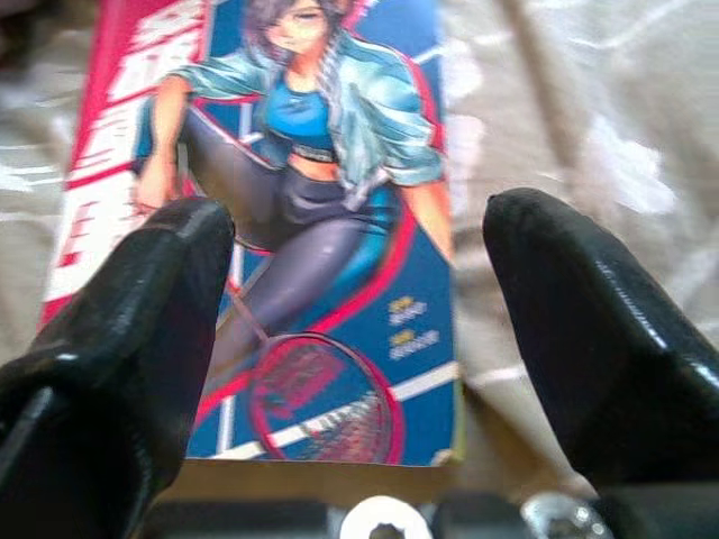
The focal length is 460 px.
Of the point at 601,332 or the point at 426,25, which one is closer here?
the point at 601,332

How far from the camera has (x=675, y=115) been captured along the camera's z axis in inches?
6.12

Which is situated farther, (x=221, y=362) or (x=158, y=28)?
(x=158, y=28)

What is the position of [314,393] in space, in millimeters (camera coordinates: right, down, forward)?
(-13, 40, 140)

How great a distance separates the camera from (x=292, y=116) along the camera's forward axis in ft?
0.570

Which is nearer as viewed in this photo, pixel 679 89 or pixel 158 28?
pixel 679 89

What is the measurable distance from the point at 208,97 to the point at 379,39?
7.3 cm

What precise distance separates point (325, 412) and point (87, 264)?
107 mm

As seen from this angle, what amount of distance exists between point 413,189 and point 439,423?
7.7 centimetres

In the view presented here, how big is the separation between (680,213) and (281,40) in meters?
0.163

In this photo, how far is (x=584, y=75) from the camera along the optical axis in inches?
6.52

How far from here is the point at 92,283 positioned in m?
0.060

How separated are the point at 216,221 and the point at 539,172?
0.117m

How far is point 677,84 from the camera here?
0.521ft

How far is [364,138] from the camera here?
0.543ft

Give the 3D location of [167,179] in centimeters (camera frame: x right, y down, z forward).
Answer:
(-7.2, -3.3, 17.4)

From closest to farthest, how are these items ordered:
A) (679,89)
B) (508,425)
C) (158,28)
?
(508,425) → (679,89) → (158,28)

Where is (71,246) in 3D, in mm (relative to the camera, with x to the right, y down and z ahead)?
(-108, -7, 172)

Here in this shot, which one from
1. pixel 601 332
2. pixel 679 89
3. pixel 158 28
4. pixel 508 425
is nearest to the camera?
pixel 601 332

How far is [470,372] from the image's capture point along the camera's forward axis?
0.134 meters

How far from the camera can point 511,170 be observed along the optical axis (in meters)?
0.156

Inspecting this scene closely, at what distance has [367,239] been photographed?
0.152 metres

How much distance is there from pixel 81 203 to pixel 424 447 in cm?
15.6
